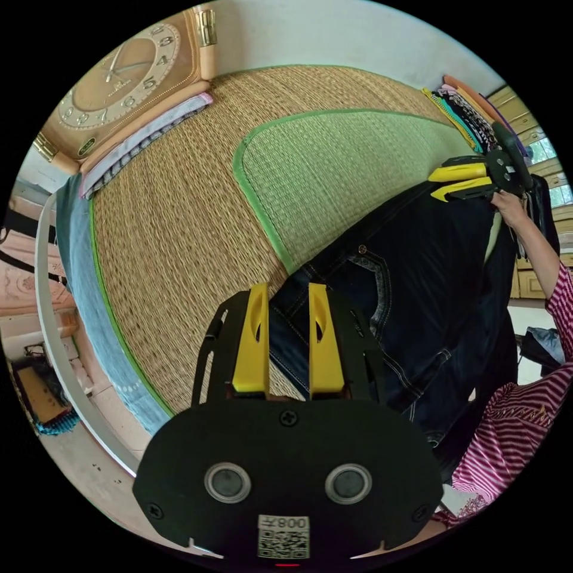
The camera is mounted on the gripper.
Q: From this vantage point, how far off is the point at 178,191, in metres?
A: 0.195
Q: Find the distance between the point at 262,157 and the camera. Answer in metres.
A: 0.210
Q: What's the distance to the point at 301,185 from the camera position, in metres?
A: 0.219
Q: What's the as-the-crow-flies distance from the point at 419,354 to the point at 178,191, in metres?
A: 0.484
Q: Measure the straight-line distance from the point at 374,327 to the point at 178,171. Answer in metres.
A: 0.395
